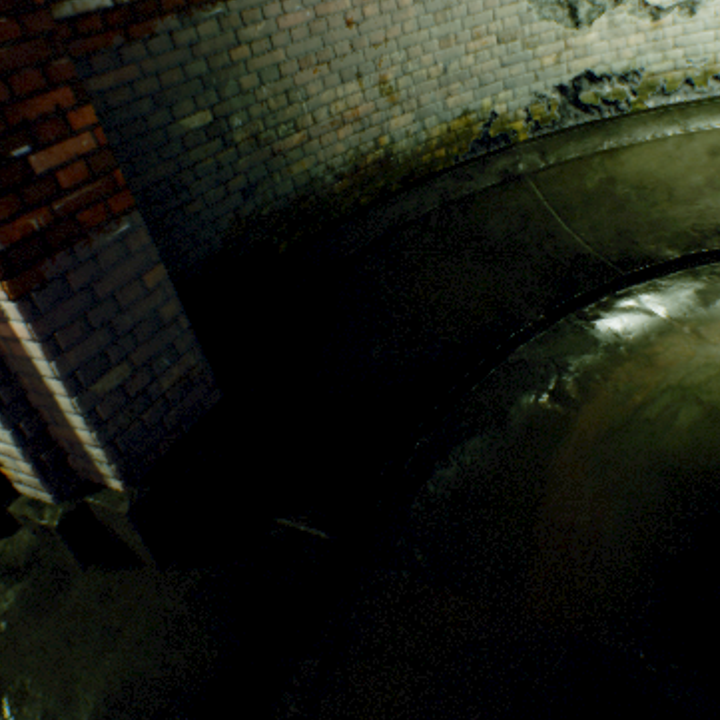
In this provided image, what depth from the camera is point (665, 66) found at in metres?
4.85

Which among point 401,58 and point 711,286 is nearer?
point 711,286

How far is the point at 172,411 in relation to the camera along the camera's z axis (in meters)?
3.21

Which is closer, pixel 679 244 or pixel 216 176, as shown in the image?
pixel 216 176

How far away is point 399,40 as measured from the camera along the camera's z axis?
174 inches

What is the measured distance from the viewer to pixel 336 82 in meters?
4.33

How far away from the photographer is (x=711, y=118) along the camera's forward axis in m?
4.92

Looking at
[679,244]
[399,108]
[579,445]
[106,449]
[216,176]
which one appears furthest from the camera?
[399,108]

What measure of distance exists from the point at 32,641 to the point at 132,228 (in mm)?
1756

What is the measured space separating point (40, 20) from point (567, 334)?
3.27 metres

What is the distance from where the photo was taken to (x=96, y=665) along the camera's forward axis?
2.89 metres

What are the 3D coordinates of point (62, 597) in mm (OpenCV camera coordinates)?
(-1274, 998, 3082)

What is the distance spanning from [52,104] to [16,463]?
158 centimetres

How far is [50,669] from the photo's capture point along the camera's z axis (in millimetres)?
2890

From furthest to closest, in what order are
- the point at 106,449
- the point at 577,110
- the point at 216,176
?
the point at 577,110 → the point at 216,176 → the point at 106,449

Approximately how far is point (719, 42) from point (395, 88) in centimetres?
270

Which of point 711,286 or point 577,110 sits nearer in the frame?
point 711,286

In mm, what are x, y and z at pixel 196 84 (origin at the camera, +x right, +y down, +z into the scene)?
(-967, -1646, 3686)

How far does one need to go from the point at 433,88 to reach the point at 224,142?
1.80 metres

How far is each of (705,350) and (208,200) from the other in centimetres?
312

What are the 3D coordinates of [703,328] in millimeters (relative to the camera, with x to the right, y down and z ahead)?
(2102, -202, 3749)

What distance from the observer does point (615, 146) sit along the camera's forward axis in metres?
5.16

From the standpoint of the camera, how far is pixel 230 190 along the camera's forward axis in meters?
4.05
